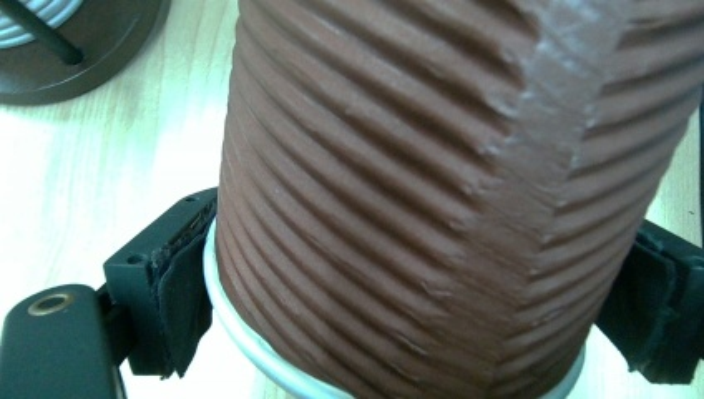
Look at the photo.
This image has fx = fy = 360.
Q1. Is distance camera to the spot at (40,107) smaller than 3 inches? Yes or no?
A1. no

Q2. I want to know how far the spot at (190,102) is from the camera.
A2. The depth is 6.1 inches.

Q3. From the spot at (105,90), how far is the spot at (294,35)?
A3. Looks like 5.8 inches.

